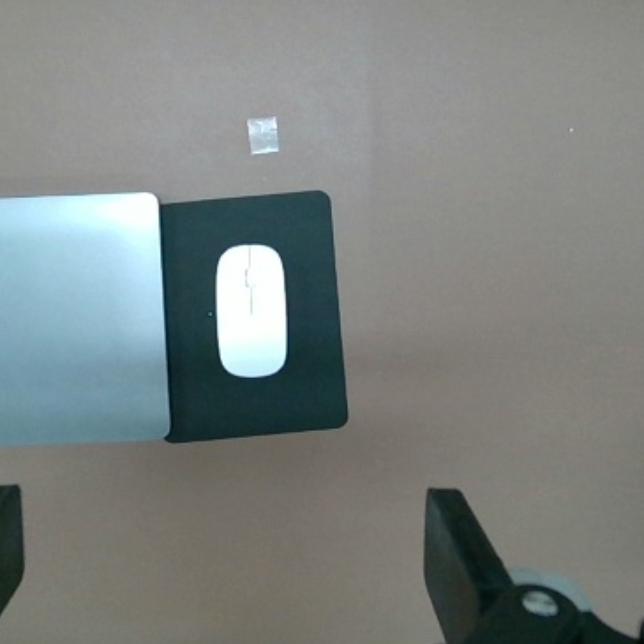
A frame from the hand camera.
As far as I can tell, the white mouse is 58 centimeters from the camera.
The range from the camera to the small tape square is 58 centimeters.
Side to side, the width of the white mouse is about 6 centimeters.
The span of the white mouse along its longest direction is 11 centimeters.
In the real scene, the small tape square at x=260, y=127 and the white mouse at x=249, y=272 are separated by 12 centimeters, point to point.
